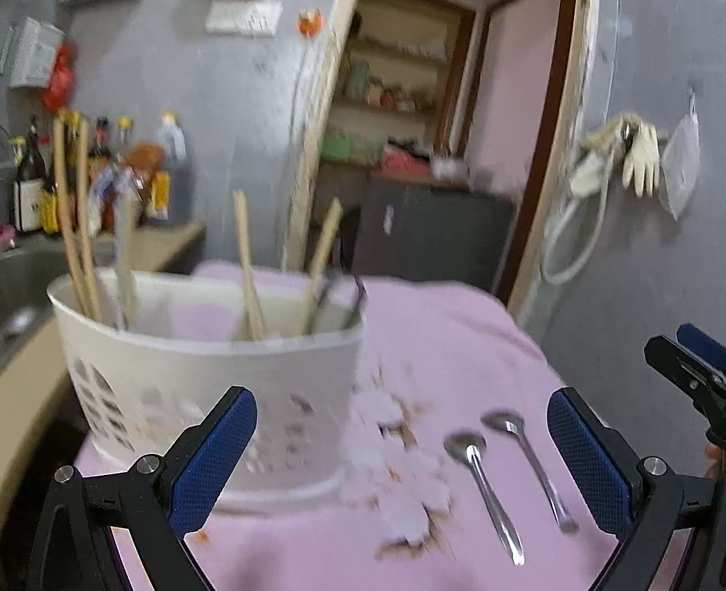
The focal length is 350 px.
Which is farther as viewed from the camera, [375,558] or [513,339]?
[513,339]

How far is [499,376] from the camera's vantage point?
37.5cm

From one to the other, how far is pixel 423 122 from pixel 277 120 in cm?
160.1

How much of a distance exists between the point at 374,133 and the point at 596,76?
145.6cm

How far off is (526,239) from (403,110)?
1362mm

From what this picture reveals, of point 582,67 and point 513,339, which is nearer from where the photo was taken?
point 513,339

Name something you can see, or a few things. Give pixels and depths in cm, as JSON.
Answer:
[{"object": "white holder", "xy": [211, 362], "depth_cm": 13.6}, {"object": "pink cloth", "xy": [454, 339], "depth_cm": 44.1}]

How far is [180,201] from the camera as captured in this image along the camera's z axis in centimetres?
67.9

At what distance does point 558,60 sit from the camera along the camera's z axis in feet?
2.635

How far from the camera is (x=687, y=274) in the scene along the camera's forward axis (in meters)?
0.546

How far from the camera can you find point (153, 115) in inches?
25.01

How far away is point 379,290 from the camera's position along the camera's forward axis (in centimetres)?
53.9

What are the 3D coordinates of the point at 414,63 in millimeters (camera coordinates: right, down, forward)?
(291, -1486, 1847)

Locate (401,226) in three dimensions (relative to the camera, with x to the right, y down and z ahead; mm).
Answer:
(138, -253, 1249)

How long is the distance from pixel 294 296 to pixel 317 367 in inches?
2.32

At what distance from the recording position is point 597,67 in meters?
0.722

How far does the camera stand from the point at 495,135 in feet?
4.999

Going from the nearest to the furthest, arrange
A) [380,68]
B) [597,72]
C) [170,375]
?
[170,375] < [597,72] < [380,68]
